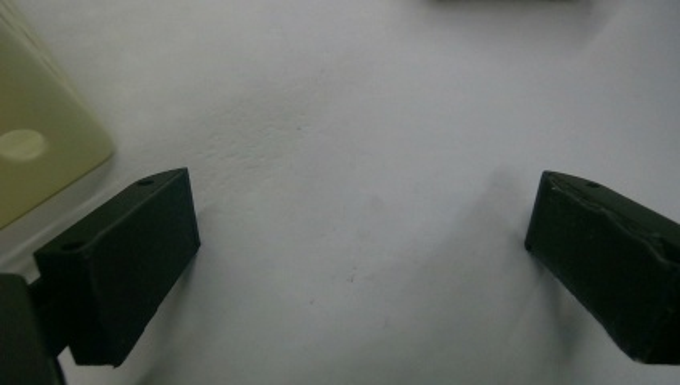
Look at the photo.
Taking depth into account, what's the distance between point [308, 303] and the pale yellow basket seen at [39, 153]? approx. 78 millimeters
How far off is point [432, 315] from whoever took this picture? approx. 89 millimeters
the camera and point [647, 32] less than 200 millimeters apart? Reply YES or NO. YES
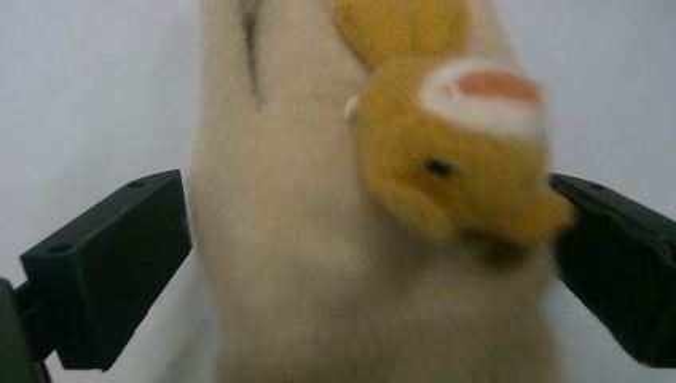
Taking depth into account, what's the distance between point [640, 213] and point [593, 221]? approx. 7 millimeters
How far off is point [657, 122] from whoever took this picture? approx. 124 millimeters
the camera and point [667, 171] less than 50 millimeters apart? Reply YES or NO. NO
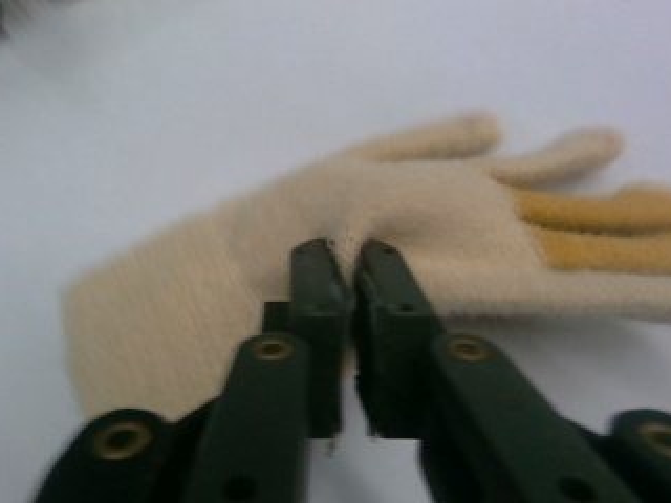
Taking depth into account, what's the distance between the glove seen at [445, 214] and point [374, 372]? approx. 60 millimeters
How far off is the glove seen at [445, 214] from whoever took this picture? approx. 124 millimeters
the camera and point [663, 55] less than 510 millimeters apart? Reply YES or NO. YES
